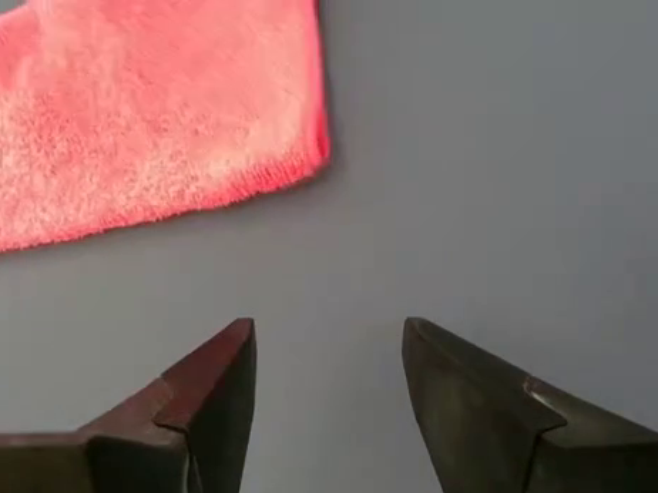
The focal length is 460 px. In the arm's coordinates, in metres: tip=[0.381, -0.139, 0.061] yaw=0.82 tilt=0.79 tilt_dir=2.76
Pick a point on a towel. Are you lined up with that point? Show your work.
Towel: at (137, 123)
Going straight down, the gripper lands at: (377, 376)
Gap right in the image ≈ -0.103 m
Gap up in the image ≈ 0.122 m
Image right, in the arm's axes = (cos(yaw), sin(yaw)) = (cos(0.82), sin(0.82)) = (0.682, 0.731)
Image up, in the arm's axes = (-sin(yaw), cos(yaw)) = (-0.731, 0.682)
Move = gap right × image right + gap up × image up = -0.103 × (0.682, 0.731) + 0.122 × (-0.731, 0.682) = (-0.159, 0.008) m
Target = tip + move = (0.381, -0.139) + (-0.159, 0.008) = (0.222, -0.131) m
Length of the move = √((-0.159)² + 0.008²) = 0.159 m
Lined up (within 0.02 m)? 0.159 ≥ 0.02, so no
